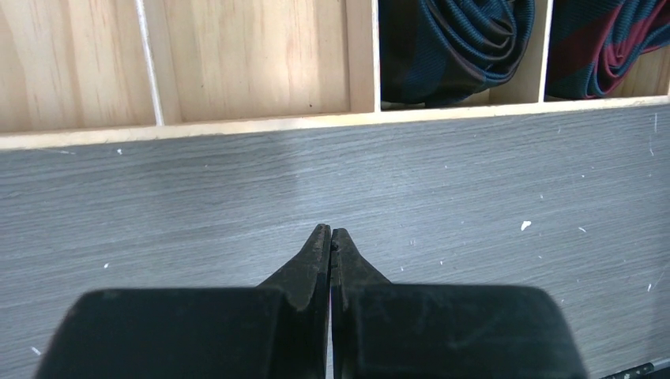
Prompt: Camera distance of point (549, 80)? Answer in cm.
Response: 21.5

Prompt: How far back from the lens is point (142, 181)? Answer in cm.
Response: 20.6

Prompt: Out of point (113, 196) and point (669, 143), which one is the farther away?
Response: point (669, 143)

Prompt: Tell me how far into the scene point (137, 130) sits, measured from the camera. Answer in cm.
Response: 15.5

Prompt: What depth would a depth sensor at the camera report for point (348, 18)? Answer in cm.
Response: 20.5

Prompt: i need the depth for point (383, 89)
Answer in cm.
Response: 19.8

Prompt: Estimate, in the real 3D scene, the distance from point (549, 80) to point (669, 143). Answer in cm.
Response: 19.6

